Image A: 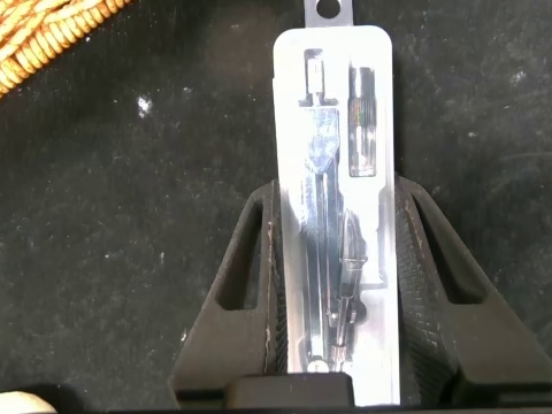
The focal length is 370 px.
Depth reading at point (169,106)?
12.3 cm

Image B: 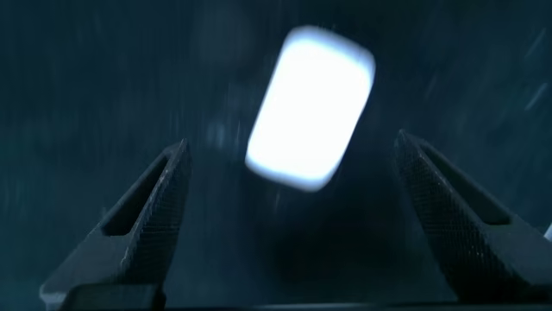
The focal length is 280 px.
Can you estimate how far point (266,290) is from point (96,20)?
23.0 cm

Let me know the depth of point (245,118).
19.3 cm

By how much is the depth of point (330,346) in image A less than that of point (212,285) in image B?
10.8 cm

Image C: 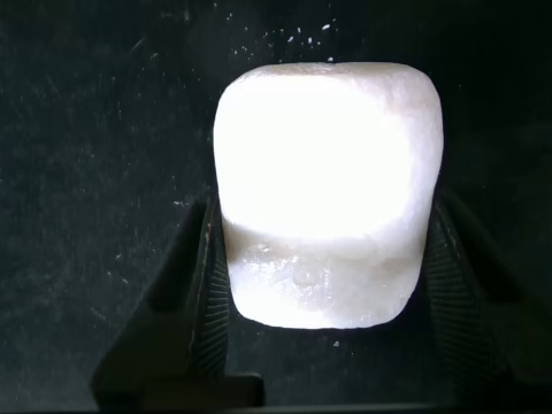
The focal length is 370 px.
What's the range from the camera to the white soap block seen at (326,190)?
10.0 cm

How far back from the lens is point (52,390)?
19.0 cm

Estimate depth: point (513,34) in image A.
11.4 cm

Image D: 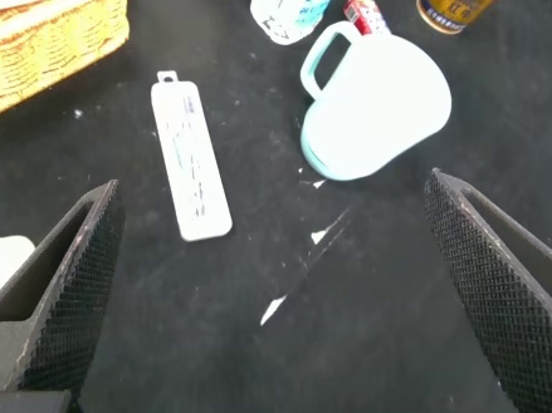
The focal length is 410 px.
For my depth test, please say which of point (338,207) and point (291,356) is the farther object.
point (338,207)

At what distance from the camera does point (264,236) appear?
30.5 cm

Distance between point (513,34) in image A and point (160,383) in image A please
16.6 cm

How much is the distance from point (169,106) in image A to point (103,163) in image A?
2.9 cm

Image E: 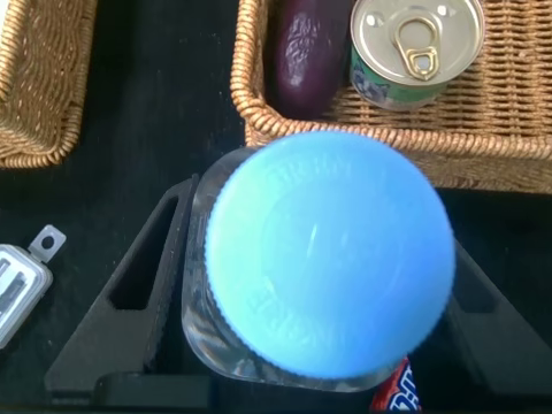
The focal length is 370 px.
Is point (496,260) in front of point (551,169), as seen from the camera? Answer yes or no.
no

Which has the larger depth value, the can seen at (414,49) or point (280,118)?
the can seen at (414,49)

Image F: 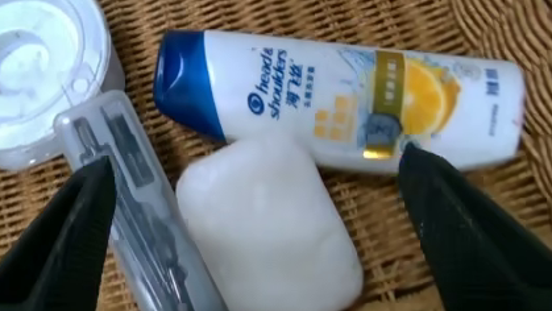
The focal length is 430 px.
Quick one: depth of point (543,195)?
22.0 cm

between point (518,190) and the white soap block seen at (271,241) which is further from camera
point (518,190)

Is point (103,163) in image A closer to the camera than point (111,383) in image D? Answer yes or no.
yes

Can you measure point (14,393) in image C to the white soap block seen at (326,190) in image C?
20.2 cm

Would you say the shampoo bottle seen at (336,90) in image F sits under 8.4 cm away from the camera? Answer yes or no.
no

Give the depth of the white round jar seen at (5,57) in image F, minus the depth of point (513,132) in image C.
9.7 cm

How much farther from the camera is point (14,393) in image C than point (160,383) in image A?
6.4 cm

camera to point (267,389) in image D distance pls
26.7 cm

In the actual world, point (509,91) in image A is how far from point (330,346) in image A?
10.1 cm

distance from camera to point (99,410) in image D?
22.7 cm

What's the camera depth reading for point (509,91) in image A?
11.5 cm

